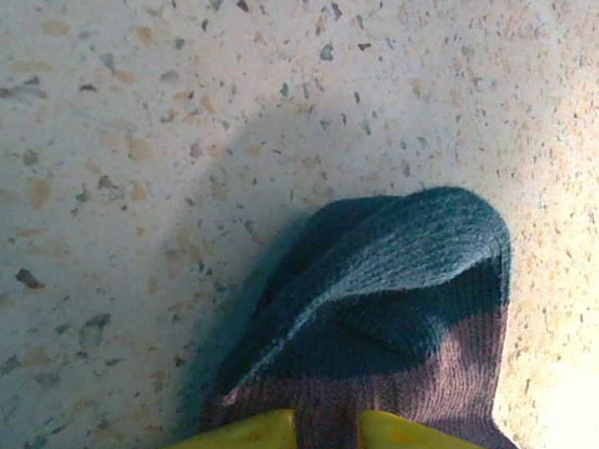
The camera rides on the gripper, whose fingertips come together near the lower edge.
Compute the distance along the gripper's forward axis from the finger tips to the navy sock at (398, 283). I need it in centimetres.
2.3 cm

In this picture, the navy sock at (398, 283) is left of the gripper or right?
right

